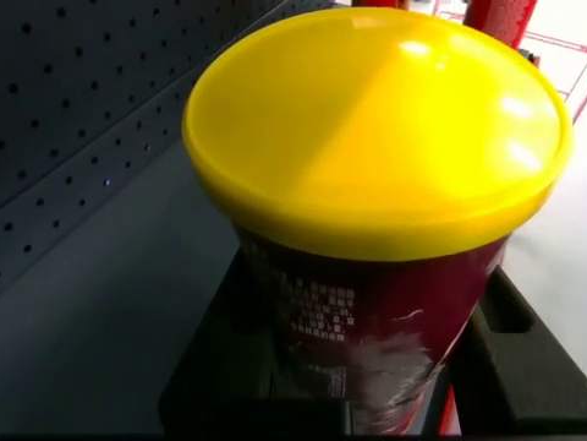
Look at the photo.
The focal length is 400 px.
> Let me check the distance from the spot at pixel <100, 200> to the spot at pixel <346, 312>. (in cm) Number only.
33.2
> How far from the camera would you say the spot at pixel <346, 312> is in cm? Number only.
6.6
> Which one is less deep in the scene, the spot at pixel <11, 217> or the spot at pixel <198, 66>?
spot at pixel <11, 217>
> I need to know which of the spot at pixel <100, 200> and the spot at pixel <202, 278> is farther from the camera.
spot at pixel <100, 200>
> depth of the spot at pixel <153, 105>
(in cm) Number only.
37.0
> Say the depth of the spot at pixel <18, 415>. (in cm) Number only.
24.5
